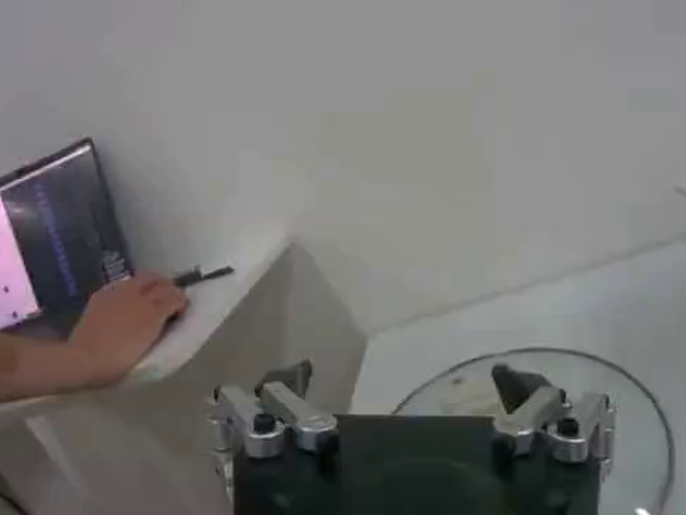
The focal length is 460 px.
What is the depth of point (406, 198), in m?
0.685
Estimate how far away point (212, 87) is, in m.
0.669
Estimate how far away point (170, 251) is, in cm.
77.4
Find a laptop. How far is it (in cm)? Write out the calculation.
Pixel: (25, 238)
Endpoints: (7, 173), (63, 331)
Span in the image = sqrt((63 - 7)^2 + (331 - 173)^2) = 168 px
True span: about 27.6 cm
Depth = focal length * true span / span in the image = 460 * 27.6 / 168 = 75.6 cm
